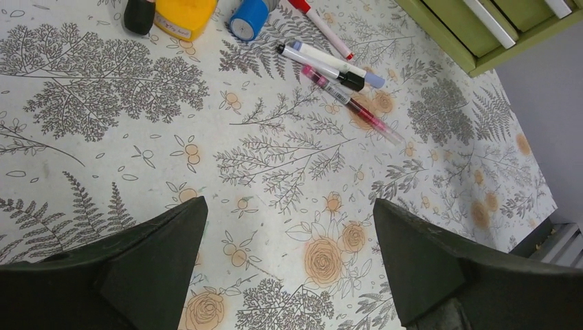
Pushing the silver drawer handle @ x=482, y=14 leftward: does that bring it nearer the image centre?
Answer: yes
Turning the photo 90 degrees so its left edge becomes the bottom, would the silver drawer handle be below or above the gripper?
Answer: above
